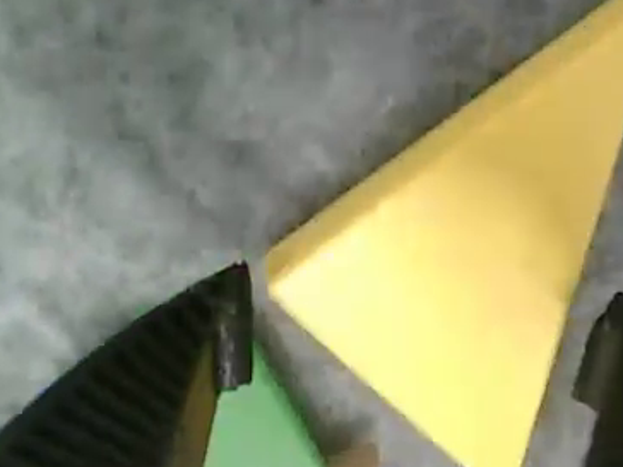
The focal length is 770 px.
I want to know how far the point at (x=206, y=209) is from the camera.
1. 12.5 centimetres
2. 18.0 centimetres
1

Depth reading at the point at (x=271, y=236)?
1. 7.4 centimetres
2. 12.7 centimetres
2

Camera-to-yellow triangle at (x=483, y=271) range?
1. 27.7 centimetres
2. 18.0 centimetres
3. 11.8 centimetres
3

